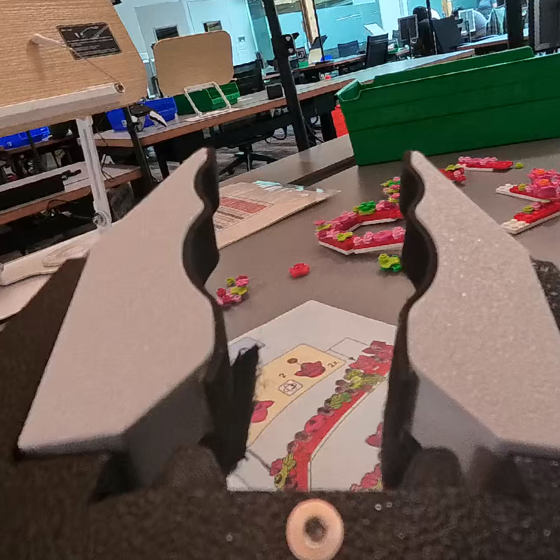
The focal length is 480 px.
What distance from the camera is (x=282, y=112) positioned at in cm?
219.2

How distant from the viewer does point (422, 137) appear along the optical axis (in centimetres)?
58.9

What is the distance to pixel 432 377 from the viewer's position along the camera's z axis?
72mm

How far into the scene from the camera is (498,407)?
0.068m

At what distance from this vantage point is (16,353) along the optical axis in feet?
0.257
